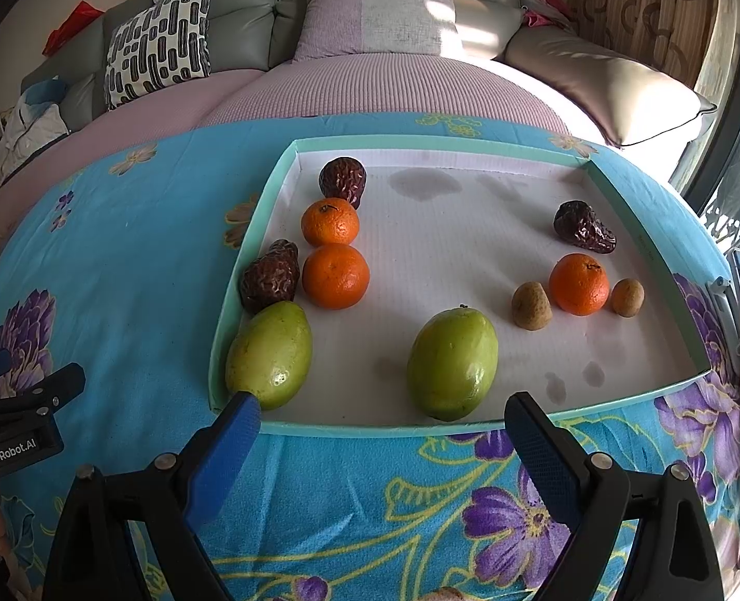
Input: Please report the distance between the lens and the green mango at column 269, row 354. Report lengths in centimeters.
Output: 12.6 centimeters.
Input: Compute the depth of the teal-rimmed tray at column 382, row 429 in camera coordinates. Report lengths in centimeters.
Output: 11.5 centimeters.
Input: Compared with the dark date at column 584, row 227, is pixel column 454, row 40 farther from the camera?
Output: yes
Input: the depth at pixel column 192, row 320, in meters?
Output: Approximately 0.177 meters.
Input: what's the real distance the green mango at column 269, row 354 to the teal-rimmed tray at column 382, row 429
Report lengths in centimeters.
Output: Roughly 5.5 centimeters.
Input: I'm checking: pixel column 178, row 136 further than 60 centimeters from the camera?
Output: no
